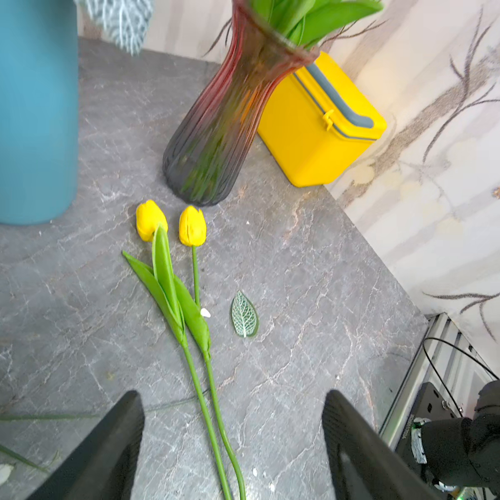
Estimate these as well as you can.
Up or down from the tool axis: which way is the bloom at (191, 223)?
down
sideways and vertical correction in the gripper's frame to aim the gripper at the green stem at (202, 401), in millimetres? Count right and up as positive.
(-25, -144)
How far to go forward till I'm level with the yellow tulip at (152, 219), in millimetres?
221
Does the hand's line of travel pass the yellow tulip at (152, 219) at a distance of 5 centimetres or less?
Nope.
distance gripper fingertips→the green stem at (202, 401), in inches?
7.1
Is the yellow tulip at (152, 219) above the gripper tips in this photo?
Yep.
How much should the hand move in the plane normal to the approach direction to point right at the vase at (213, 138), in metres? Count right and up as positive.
(-0.018, 0.048)
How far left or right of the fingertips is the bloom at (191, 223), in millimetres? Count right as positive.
-44
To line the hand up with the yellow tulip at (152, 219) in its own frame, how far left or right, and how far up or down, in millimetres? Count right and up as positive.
(-84, -24)
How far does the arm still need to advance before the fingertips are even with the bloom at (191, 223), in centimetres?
24.0
